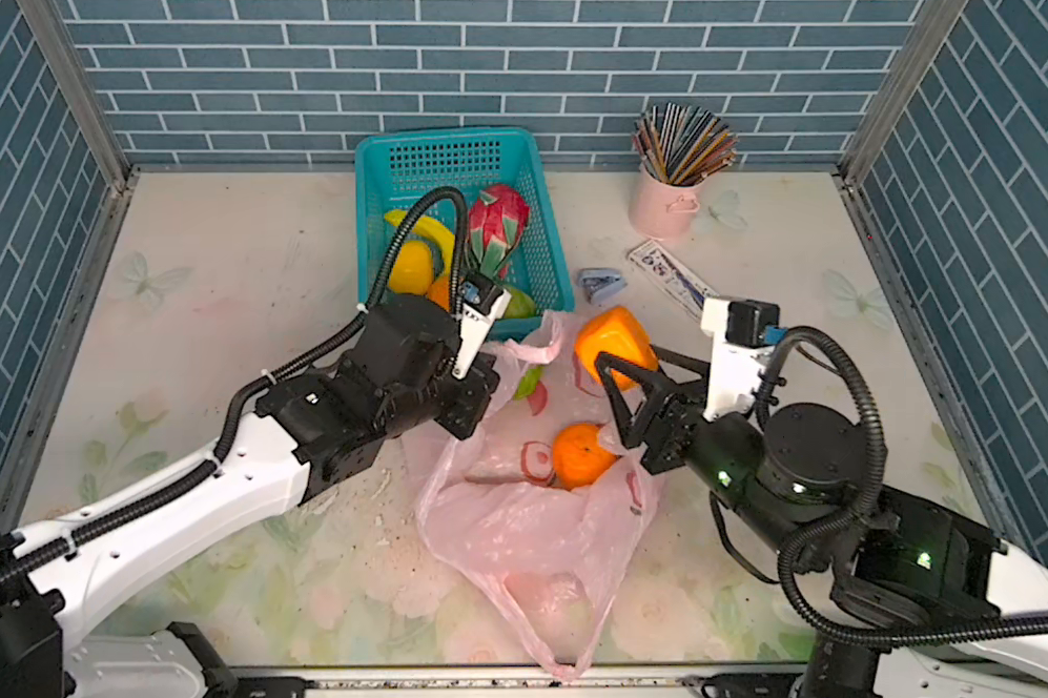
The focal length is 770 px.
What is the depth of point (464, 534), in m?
0.77
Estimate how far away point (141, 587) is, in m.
0.47
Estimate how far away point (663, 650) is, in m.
0.80
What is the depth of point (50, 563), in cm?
43.2
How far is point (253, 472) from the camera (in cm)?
52.2
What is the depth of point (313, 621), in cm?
81.2
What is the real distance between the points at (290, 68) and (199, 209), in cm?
26.4
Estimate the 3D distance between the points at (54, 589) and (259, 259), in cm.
72.1
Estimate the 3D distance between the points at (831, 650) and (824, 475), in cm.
32.1
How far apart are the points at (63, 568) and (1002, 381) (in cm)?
102.6
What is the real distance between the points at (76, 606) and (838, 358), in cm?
45.0
